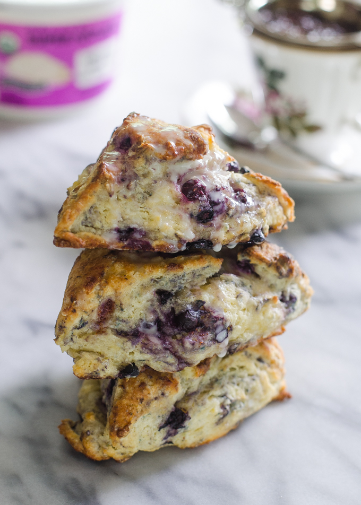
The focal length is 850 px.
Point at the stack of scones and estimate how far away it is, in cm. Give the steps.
Position in the image: (173, 290)
Edges: (163, 444), (181, 126)
Apparent size = sqrt((181 - 163)^2 + (444 - 126)^2) = 319 px
Actual size: about 11.9 cm
Depth = focal length * actual size / apparent size = 850 * 11.9 / 319 = 31.7 cm
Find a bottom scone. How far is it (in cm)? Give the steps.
Position in the image: (175, 403)
Edges: (63, 435), (283, 373)
Apparent size = sqrt((283 - 63)^2 + (435 - 373)^2) = 229 px
Actual size: about 9.1 cm
Depth = focal length * actual size / apparent size = 850 * 9.1 / 229 = 33.8 cm
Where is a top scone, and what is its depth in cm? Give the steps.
Position in the image: (169, 193)
Edges: (69, 193), (292, 200)
Apparent size = sqrt((292 - 69)^2 + (200 - 193)^2) = 223 px
Actual size: about 7.9 cm
Depth = focal length * actual size / apparent size = 850 * 7.9 / 223 = 30.1 cm
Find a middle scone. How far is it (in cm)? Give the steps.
Position in the image: (174, 307)
Edges: (55, 329), (308, 284)
Apparent size = sqrt((308 - 55)^2 + (329 - 284)^2) = 257 px
Actual size: about 9.5 cm
Depth = focal length * actual size / apparent size = 850 * 9.5 / 257 = 31.4 cm
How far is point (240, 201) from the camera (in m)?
0.314
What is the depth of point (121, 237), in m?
0.298
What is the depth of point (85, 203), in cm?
29.4
